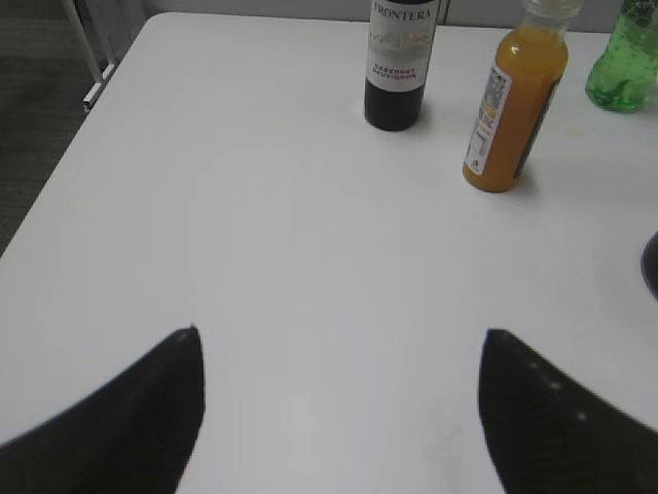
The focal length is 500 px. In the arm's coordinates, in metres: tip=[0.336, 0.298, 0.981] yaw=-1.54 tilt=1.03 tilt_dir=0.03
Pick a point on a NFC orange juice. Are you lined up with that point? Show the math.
NFC orange juice: pixel (514, 102)
Where the gripper would land if lowered straight down: below the image
Error right in the image ≈ 0.142 m
Error up in the image ≈ 0.284 m
Image right, in the arm's axes = (cos(yaw), sin(yaw)) = (cos(-1.54), sin(-1.54)) = (0.031, -1.000)
Image up, in the arm's axes = (-sin(yaw), cos(yaw)) = (1.000, 0.031)
Move = error right * image right + error up * image up = 0.142 * (0.031, -1.000) + 0.284 * (1.000, 0.031) = (0.288, -0.133) m
New position = tip + move = (0.336, 0.298) + (0.288, -0.133) = (0.624, 0.165) m
Distance to move = sqrt(0.288^2 + (-0.133)^2) = 0.317 m
Lined up (within 0.02 m)? 0.317 >= 0.02, so no
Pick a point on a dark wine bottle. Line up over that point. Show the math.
Dark wine bottle: pixel (404, 61)
Where the gripper would land if lowered straight down: below the image
Error right in the image ≈ 0.065 m
Error up in the image ≈ 0.373 m
Image right, in the arm's axes = (cos(yaw), sin(yaw)) = (cos(-1.54), sin(-1.54)) = (0.031, -1.000)
Image up, in the arm's axes = (-sin(yaw), cos(yaw)) = (1.000, 0.031)
Move = error right * image right + error up * image up = 0.065 * (0.031, -1.000) + 0.373 * (1.000, 0.031) = (0.375, -0.053) m
New position = tip + move = (0.336, 0.298) + (0.375, -0.053) = (0.711, 0.245) m
Distance to move = sqrt(0.375^2 + (-0.053)^2) = 0.379 m
Lined up before moving (within 0.02 m)? 0.379 >= 0.02, so no
